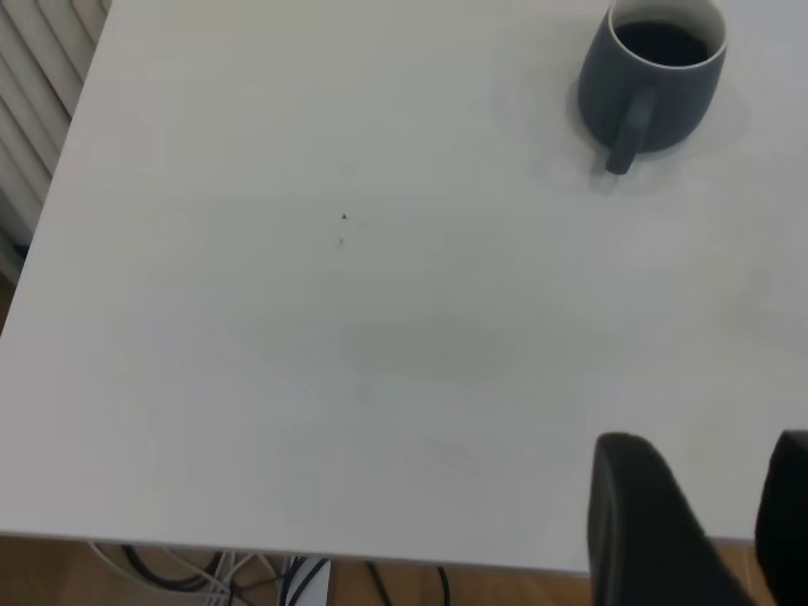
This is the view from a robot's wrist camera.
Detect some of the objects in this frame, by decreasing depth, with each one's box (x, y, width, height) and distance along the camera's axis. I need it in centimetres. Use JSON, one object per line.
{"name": "black cable", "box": [121, 545, 101, 47], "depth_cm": 145.0}
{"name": "white radiator", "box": [0, 0, 111, 282], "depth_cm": 76.3}
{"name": "dark gray mug", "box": [578, 0, 149, 174], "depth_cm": 50.5}

